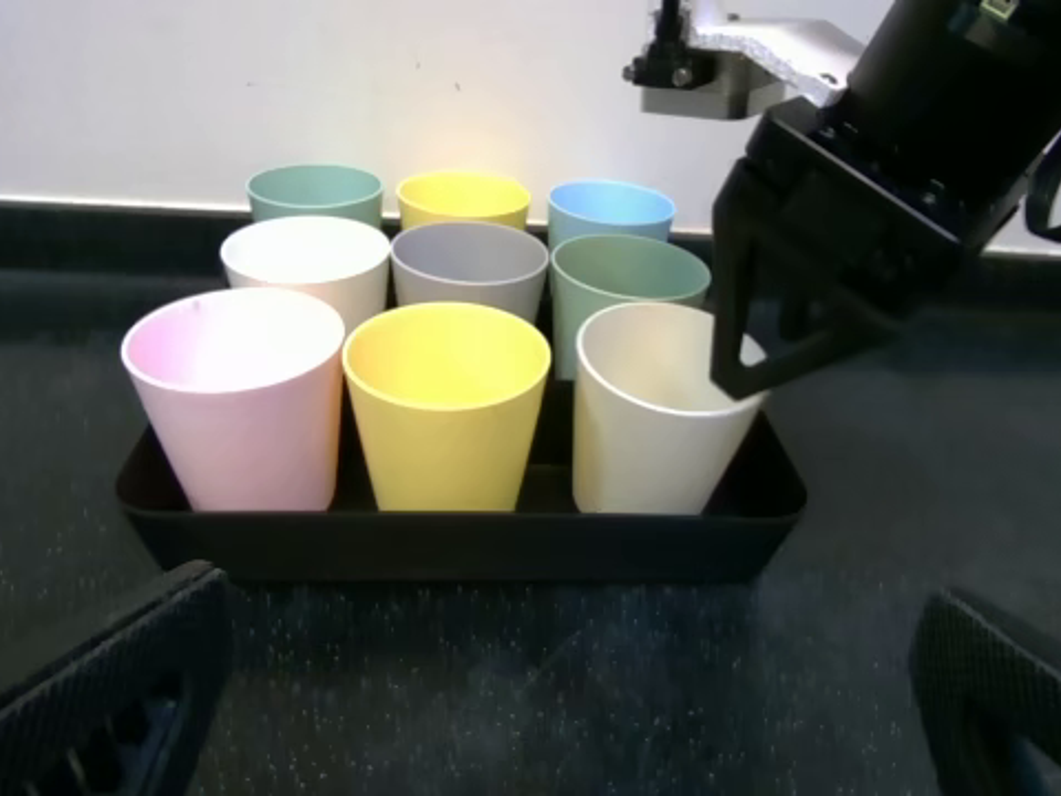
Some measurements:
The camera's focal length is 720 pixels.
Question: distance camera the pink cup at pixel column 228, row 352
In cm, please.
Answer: 28.5 centimetres

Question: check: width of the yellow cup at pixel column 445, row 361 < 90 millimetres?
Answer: yes

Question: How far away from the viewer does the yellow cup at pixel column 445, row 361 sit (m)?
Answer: 0.295 metres

